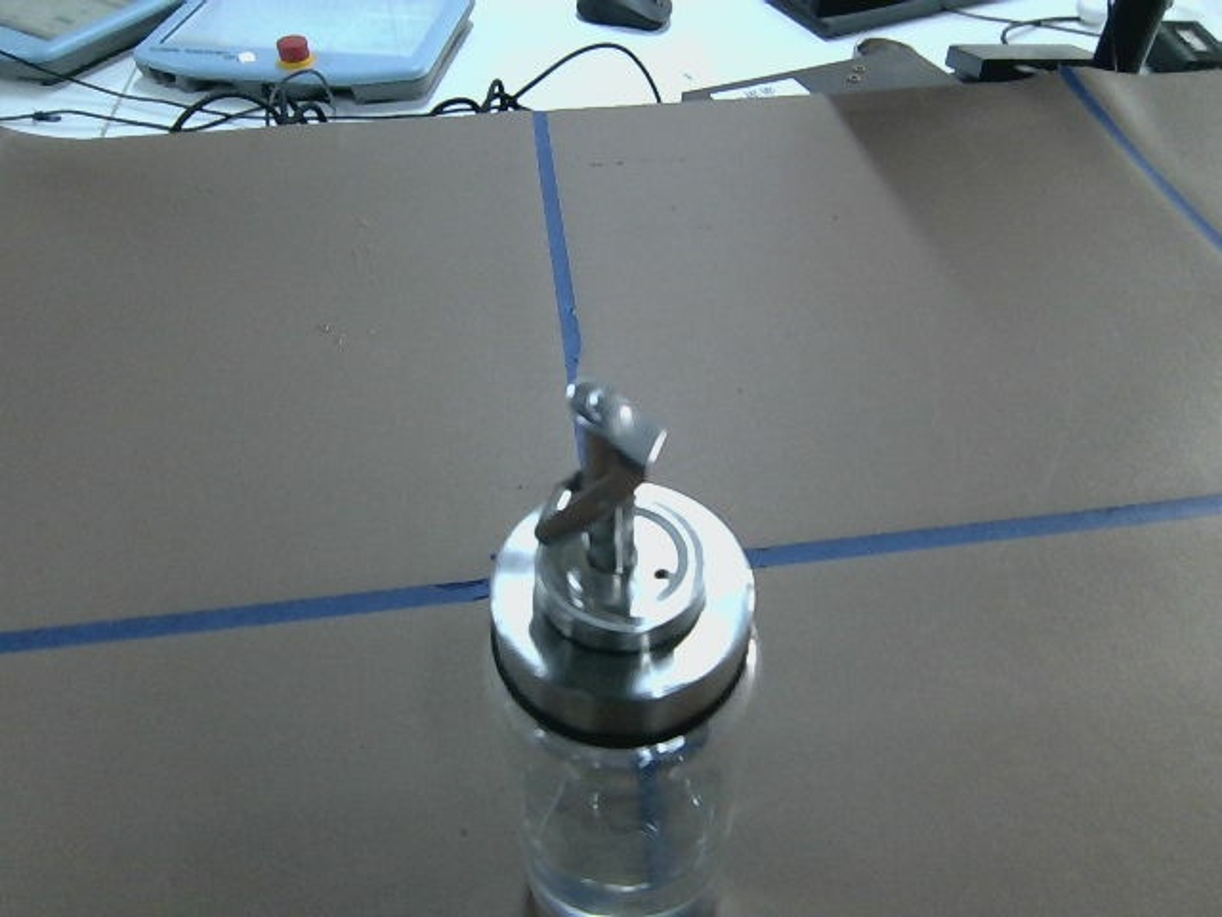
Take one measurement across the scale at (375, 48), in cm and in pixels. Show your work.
Real span ≈ 33.1 cm
Edges: (136, 50), (451, 50)
Apparent span = 451 − 136 = 315 px
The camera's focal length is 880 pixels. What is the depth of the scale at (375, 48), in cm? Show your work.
Depth = focal length × real span ÷ apparent span = 880 × 33.1 ÷ 315 = 92.5 cm
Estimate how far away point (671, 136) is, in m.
0.66
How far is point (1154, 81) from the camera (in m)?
0.75
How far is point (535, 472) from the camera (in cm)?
40.9
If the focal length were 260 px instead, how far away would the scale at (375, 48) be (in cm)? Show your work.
Depth = focal length × real span ÷ apparent span = 260 × 33.1 ÷ 315 = 27.3 cm
